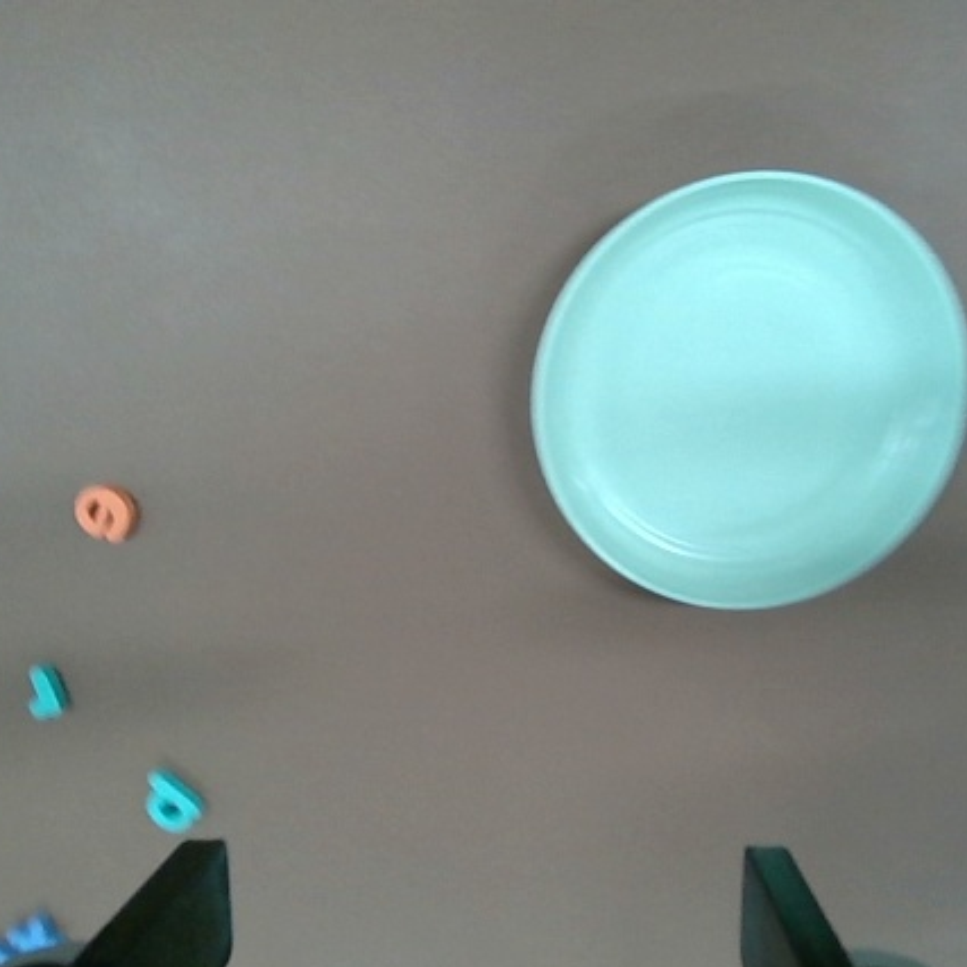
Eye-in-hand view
Is the green plate at (x=755, y=383) located on the left relative to the gripper in this image?
A. No
B. Yes
A
The green plate at (x=755, y=383) relative to the end effector axis, up/down, as seen from the wrist camera?
A. down 107 millimeters
B. up 107 millimeters
B
